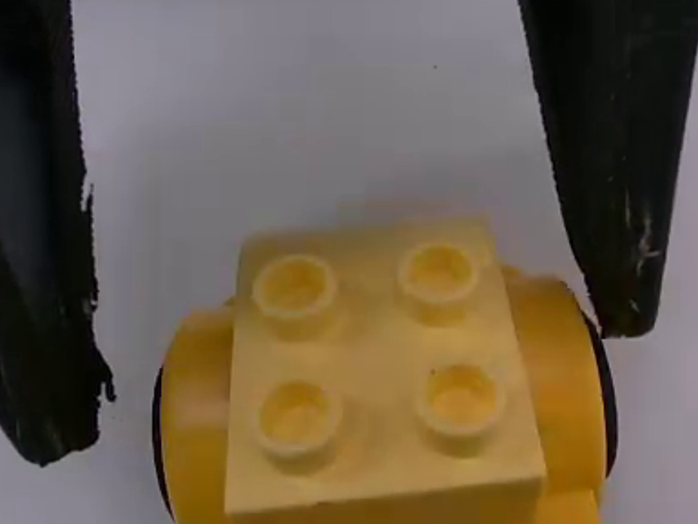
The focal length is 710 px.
what depth is the surface at 396,11 at
1: 43 centimeters 2: 21 centimeters
2
What depth would a depth sensor at the camera report for the surface at 680,98?
1: 17 centimeters 2: 8 centimeters 3: 12 centimeters
2
Which one is farther, camera-wise: the surface at 300,124 or the surface at 559,517?
1: the surface at 559,517 2: the surface at 300,124
2
What depth would a depth sensor at the camera report for the surface at 477,405?
1: 12 centimeters 2: 7 centimeters
2
From where this photo was taken, how far away is the surface at 251,383?
1: 6 centimeters 2: 8 centimeters 3: 4 centimeters
2
Distance of the surface at 561,437 from the lens?
1: 9 centimeters 2: 2 centimeters 3: 1 centimeter 4: 4 centimeters
1
Please give distance of the surface at 251,383 from the surface at 300,124.
1: 38 centimeters 2: 11 centimeters 3: 72 centimeters 4: 20 centimeters
2
